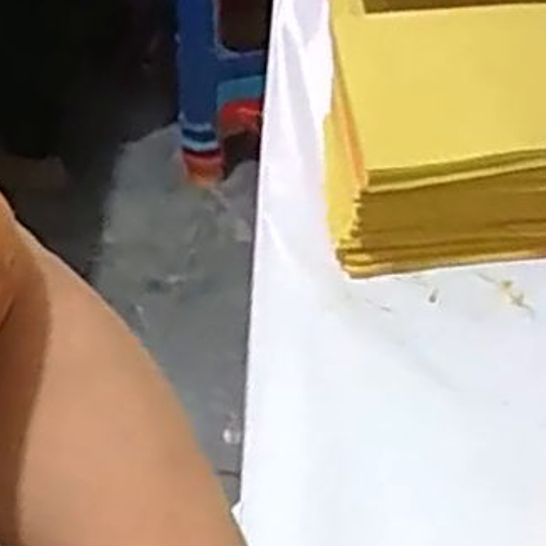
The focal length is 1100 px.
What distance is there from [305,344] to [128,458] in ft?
0.90

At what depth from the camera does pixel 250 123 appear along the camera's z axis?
211.1cm

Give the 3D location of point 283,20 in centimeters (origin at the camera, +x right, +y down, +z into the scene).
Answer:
(0.8, -18.4, 80.3)

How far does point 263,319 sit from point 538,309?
0.504 ft

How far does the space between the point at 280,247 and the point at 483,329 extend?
13.1cm

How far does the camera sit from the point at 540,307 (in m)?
0.60

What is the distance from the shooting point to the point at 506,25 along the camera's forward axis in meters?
0.66

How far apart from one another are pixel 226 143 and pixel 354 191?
62.20 inches

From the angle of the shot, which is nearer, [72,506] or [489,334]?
[72,506]

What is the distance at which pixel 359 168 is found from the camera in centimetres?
59.0

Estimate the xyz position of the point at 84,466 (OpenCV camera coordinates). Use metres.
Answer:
(-0.054, 0.056, 0.324)

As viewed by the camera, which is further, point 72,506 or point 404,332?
point 404,332

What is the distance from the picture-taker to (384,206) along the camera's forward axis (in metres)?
0.60

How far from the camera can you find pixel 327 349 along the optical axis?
0.59m

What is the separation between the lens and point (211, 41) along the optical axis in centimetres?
207.8

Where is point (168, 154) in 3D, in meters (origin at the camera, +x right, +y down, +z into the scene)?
(-0.204, -0.232, 2.186)

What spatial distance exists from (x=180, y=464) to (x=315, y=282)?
30.9cm

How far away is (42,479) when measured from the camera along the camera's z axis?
32.3 centimetres

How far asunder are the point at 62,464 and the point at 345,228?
326mm

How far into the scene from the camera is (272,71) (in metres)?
0.79
